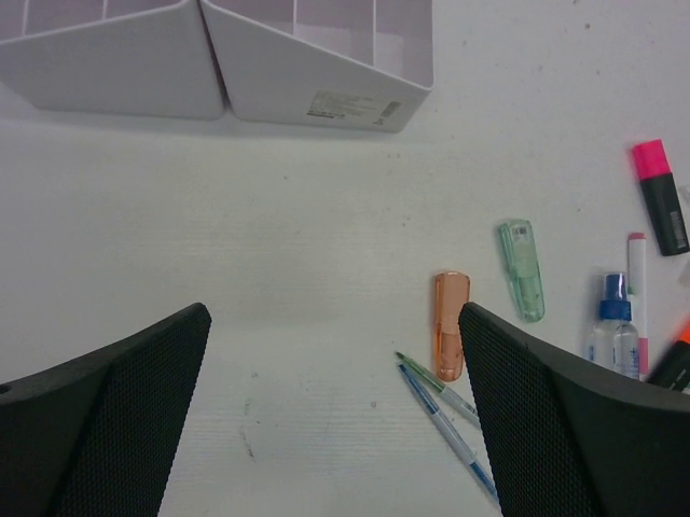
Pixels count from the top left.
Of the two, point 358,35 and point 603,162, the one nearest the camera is point 358,35.
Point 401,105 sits 30.3 cm from the camera.
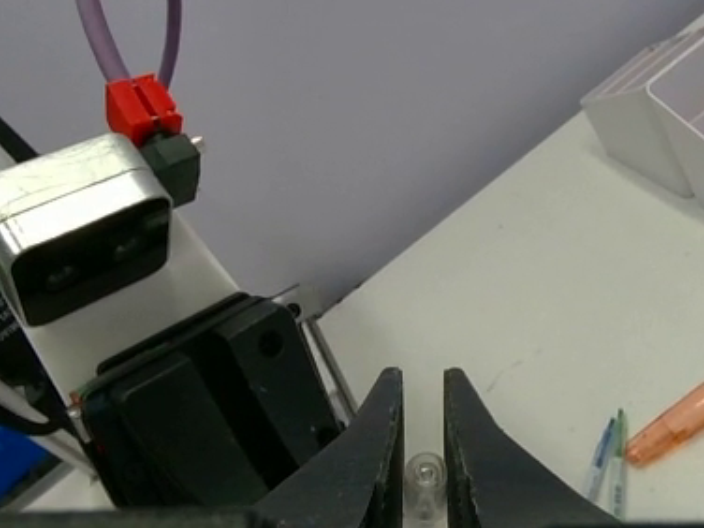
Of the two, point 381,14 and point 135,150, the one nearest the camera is point 135,150.
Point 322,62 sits 79.2 cm from the camera.
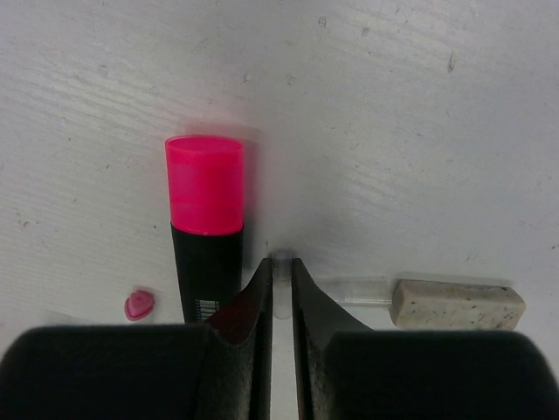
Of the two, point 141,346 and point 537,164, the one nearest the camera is point 141,346.
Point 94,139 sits 12.3 cm from the camera.
